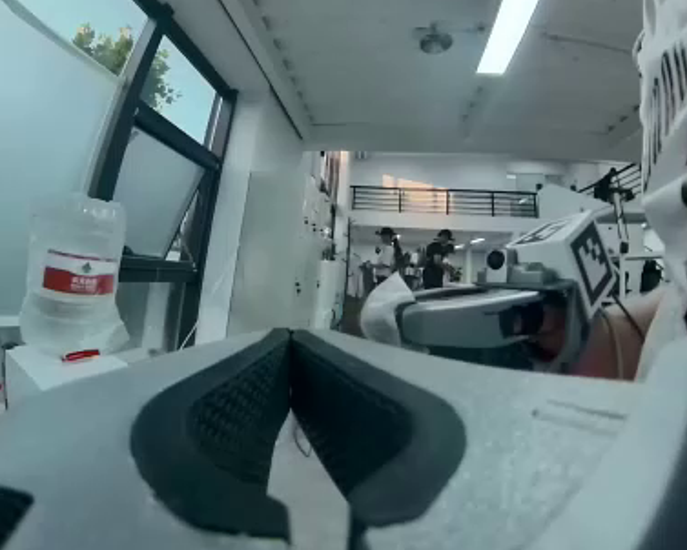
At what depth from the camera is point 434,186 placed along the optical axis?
7060 mm

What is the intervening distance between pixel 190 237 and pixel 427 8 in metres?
2.318

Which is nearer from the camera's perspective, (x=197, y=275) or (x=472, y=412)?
(x=472, y=412)

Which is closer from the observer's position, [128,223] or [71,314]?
[71,314]

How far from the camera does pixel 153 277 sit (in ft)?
4.602

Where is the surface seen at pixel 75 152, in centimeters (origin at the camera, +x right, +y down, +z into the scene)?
(-117.5, -47.5, 77.2)

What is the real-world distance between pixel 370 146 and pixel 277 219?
1.821 meters

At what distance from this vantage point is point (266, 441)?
99 mm

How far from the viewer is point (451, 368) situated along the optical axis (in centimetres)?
8.0

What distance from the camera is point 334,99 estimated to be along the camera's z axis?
2394mm

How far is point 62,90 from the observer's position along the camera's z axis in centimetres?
59.5

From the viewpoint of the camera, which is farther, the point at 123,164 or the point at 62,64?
the point at 123,164

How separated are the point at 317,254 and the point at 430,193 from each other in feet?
19.653

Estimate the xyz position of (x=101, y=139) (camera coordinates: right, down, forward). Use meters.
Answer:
(-1.134, -0.581, 0.867)

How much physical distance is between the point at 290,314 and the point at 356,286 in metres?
2.695

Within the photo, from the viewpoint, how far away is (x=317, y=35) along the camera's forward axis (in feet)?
4.985

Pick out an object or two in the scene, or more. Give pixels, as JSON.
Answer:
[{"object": "large water bottle", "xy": [77, 274]}]

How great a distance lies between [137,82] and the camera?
892mm
